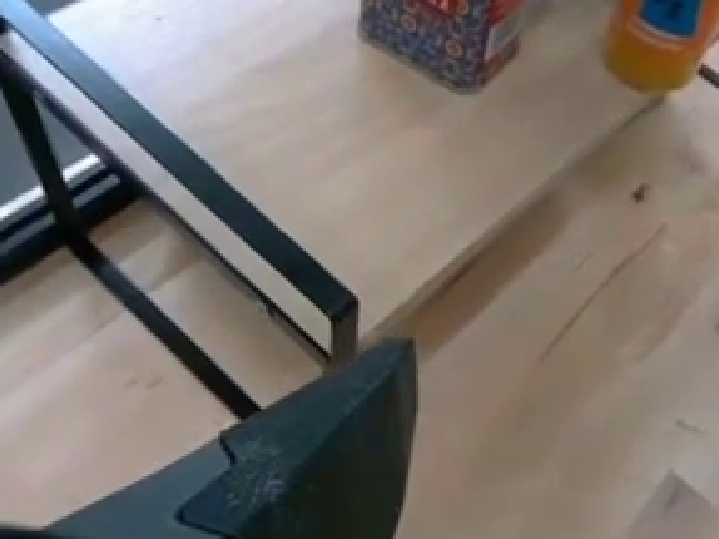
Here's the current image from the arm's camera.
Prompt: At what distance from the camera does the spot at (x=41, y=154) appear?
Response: about 16.2 inches

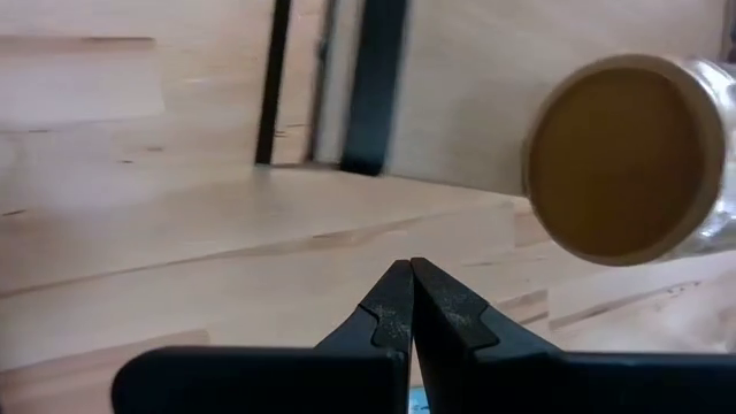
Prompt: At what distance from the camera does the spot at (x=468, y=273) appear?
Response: about 12.1 inches

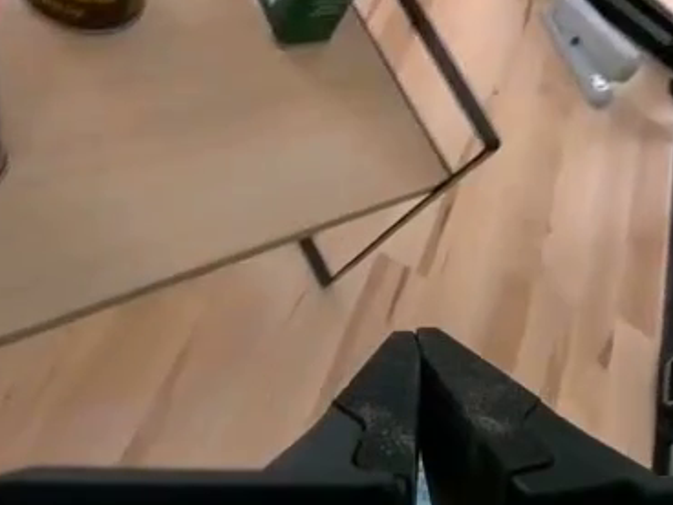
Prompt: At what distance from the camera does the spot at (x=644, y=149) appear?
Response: about 24.5 inches

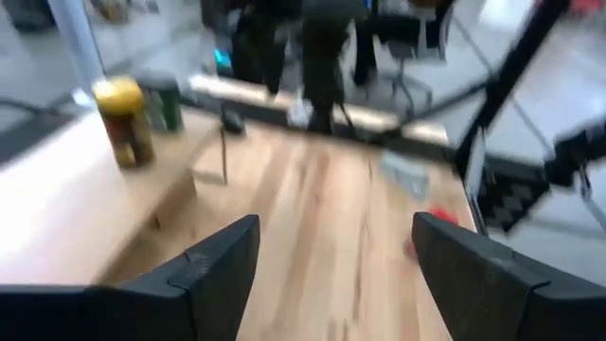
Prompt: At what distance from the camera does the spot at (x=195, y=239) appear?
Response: about 20.0 inches

